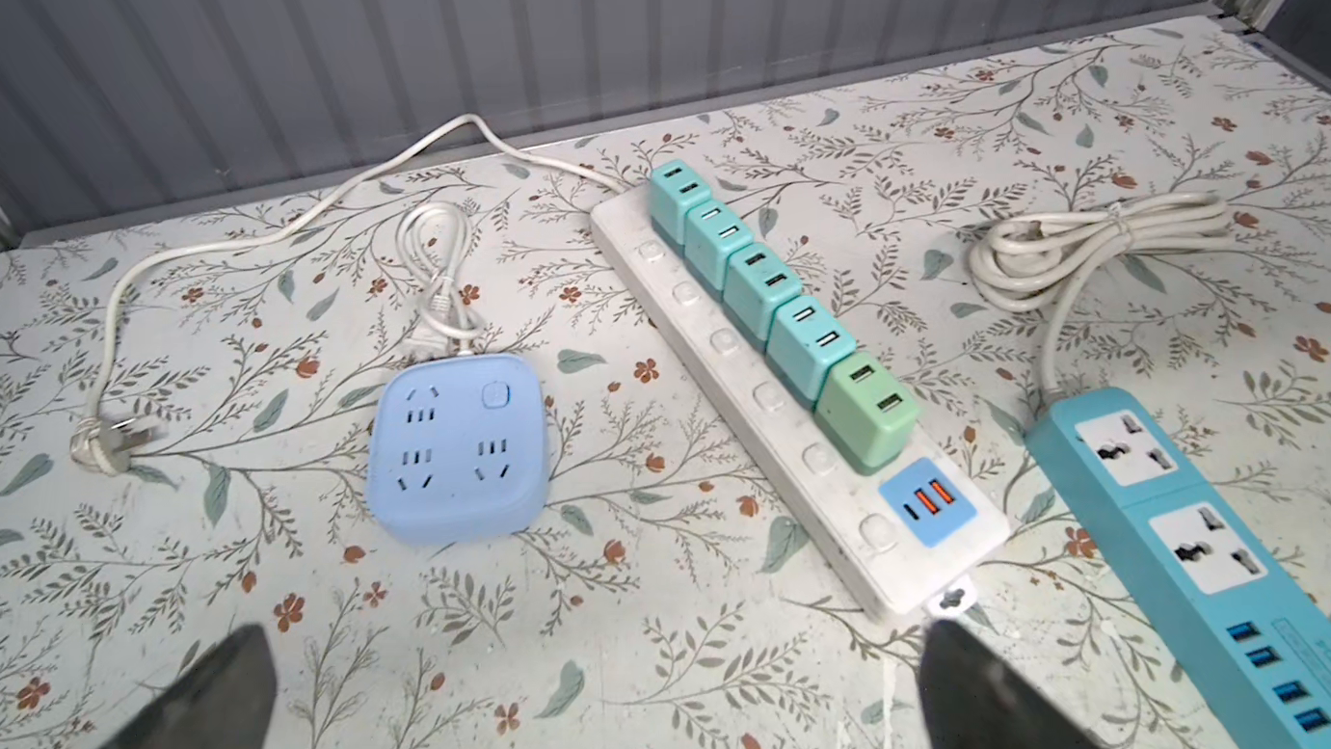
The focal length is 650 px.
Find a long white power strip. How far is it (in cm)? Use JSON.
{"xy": [898, 575], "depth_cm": 30.3}
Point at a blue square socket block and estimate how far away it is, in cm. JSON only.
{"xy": [809, 339], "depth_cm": 33.4}
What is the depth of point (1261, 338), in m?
0.399
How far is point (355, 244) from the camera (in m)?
0.513
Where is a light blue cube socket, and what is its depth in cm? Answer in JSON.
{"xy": [719, 234], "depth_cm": 38.5}
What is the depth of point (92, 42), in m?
0.489
